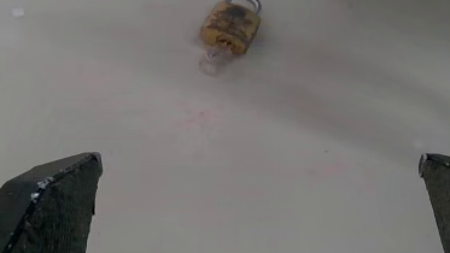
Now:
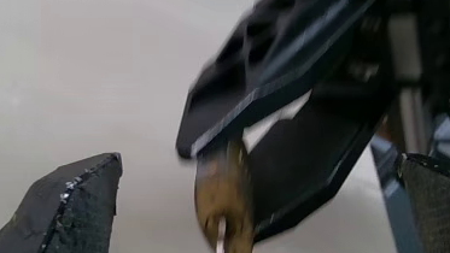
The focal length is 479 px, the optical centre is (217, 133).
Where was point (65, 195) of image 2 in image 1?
on the gripper
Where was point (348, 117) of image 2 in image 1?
moved
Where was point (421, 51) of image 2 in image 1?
out of view
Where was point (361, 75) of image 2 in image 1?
out of view
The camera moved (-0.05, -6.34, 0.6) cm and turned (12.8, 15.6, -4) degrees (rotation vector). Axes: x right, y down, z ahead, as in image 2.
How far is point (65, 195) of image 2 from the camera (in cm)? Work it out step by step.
Same point in image 1: it moves with the camera, so can't triangulate
Depth by eye ≈ 7.6 cm
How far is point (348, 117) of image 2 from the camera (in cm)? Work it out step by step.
Same point in image 1: it moved, so can't triangulate
Depth by eye ≈ 14.1 cm
